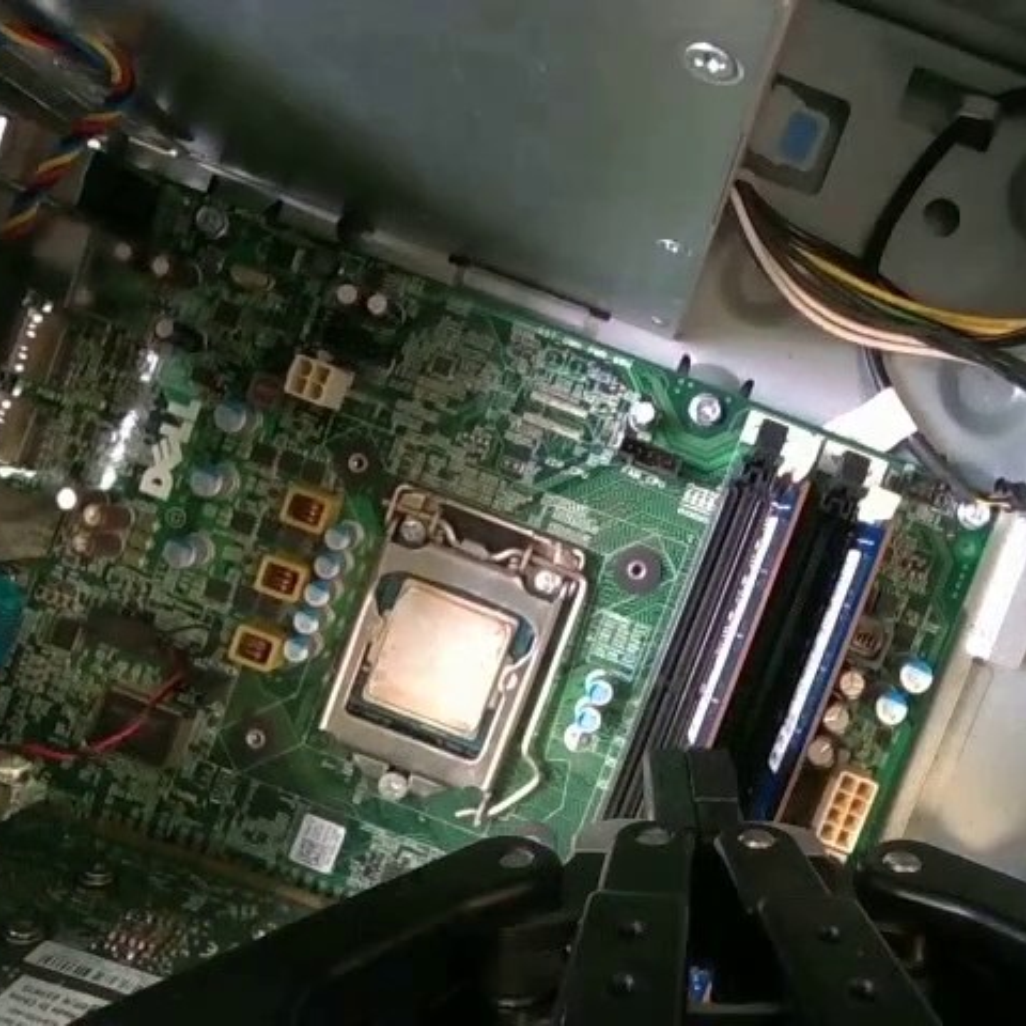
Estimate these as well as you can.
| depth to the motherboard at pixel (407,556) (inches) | 8.2 |
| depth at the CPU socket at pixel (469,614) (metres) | 0.208 |
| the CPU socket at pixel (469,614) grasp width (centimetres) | 5.1 |
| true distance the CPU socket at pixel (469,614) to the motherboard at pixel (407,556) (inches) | 0.8 |
